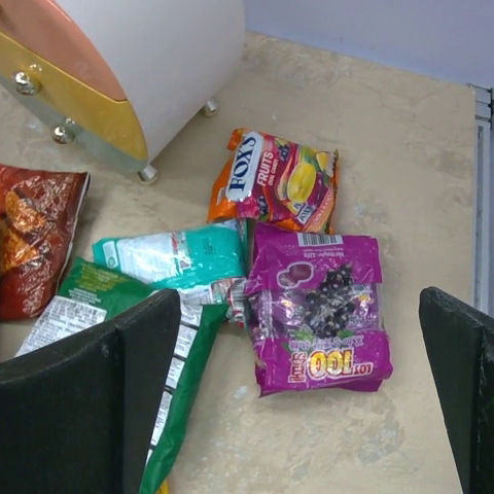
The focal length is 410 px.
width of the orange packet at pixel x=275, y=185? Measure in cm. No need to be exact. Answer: About 14 centimeters.
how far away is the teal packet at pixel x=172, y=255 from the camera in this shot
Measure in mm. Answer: About 426 millimeters.
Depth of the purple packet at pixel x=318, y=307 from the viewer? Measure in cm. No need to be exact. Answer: About 41 centimeters.
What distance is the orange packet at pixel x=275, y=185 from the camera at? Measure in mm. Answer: About 468 millimeters.
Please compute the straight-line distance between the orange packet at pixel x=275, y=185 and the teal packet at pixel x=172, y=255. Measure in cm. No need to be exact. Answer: About 14 centimeters.
